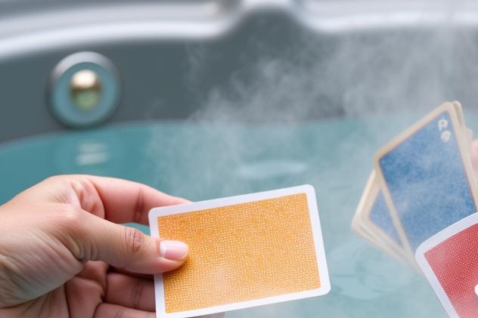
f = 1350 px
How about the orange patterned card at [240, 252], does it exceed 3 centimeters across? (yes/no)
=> Yes
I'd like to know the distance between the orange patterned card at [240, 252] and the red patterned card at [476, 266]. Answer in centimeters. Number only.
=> 12.1
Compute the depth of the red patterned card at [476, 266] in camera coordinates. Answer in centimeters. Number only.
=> 69.7
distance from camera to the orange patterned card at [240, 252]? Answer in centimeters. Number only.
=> 69.1
